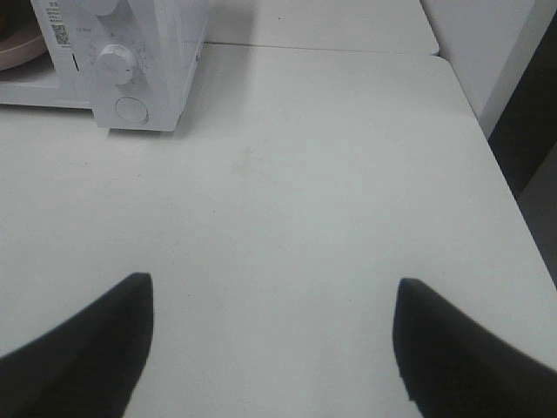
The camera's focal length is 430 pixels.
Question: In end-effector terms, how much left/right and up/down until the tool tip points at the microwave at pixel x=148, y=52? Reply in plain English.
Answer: Roughly 0.126 metres left and 0.046 metres up.

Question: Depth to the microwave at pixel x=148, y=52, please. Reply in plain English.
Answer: Somewhere near 0.450 metres.

